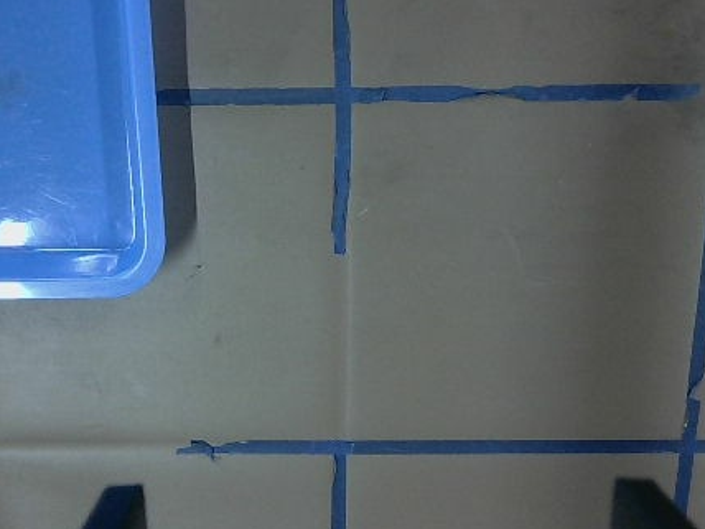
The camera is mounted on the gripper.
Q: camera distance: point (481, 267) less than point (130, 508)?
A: Nope
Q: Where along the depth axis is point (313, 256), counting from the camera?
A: About 49.6 cm
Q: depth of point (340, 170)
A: About 48.0 cm
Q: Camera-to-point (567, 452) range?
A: About 54.0 cm
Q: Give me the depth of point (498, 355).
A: About 51.9 cm
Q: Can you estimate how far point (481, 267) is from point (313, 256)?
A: About 10.9 cm
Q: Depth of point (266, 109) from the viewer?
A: About 46.8 cm
